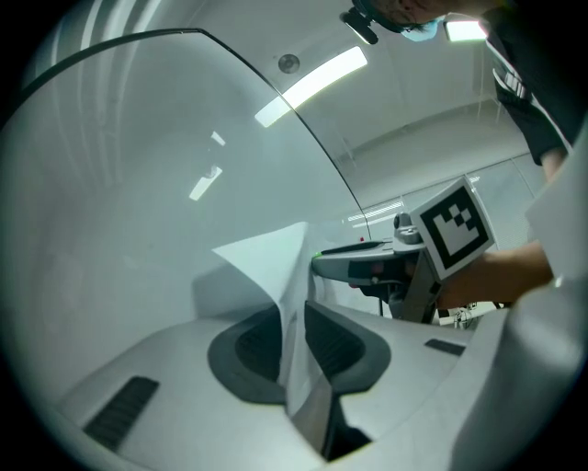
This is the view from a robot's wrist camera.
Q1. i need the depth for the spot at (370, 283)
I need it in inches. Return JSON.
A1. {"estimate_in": 5.1}

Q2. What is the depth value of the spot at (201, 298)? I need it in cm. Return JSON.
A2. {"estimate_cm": 7.5}

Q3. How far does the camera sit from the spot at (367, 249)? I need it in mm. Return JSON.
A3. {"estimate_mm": 152}

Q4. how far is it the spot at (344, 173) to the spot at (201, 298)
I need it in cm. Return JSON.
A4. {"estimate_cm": 274.0}

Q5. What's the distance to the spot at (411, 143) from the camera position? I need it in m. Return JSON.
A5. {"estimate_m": 1.626}

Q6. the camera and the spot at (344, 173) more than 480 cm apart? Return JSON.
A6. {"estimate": false}

